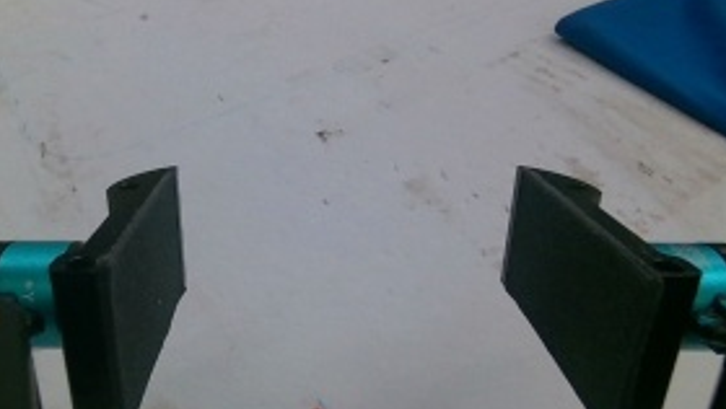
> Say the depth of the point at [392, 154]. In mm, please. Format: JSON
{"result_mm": 260}
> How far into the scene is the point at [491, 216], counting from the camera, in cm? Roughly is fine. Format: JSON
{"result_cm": 24}
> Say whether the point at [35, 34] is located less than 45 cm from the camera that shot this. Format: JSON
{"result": true}
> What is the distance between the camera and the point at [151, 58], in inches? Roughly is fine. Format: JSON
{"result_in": 12}
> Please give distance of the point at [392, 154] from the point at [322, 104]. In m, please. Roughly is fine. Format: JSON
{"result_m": 0.05}
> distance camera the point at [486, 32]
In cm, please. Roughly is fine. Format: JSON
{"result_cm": 35}
